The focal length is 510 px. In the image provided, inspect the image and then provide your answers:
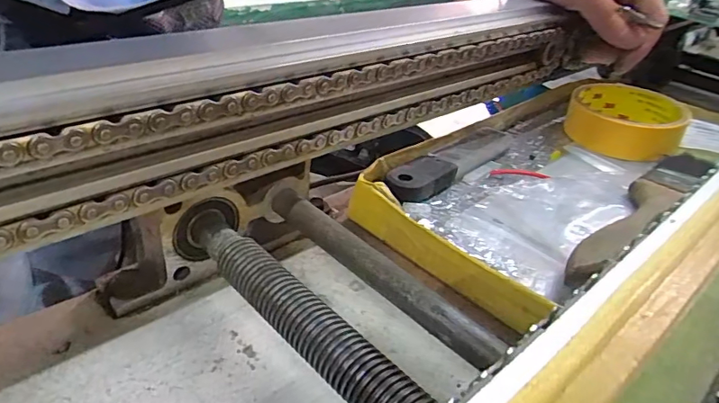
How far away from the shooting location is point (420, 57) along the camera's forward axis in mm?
276

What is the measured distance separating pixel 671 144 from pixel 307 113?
324mm

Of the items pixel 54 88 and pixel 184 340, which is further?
pixel 184 340

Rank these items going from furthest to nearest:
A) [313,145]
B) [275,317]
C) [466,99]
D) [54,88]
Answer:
[466,99] → [313,145] → [275,317] → [54,88]

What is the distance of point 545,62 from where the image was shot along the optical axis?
38.3 cm

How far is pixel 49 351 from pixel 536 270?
0.741 ft

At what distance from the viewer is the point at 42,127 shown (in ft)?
0.54

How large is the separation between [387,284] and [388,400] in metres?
0.06

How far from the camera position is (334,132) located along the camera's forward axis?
253mm

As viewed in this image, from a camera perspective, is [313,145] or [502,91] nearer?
[313,145]

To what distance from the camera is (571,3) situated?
0.37 metres

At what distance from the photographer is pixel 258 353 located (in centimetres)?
22.1

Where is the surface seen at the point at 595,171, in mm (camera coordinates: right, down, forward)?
(164, -21, 355)

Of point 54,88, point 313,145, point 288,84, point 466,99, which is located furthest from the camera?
point 466,99

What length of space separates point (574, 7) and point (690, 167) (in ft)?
0.45

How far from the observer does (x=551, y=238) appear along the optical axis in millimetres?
283

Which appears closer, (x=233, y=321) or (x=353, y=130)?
(x=233, y=321)

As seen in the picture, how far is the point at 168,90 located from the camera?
0.19m

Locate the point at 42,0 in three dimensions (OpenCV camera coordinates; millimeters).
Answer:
(-191, -121, 308)

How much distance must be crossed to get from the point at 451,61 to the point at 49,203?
213mm

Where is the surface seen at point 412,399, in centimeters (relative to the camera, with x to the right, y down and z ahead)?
(1.7, 6.4, 16.5)

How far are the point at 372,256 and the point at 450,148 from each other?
14.2 cm

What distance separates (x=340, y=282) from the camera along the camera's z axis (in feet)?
0.87
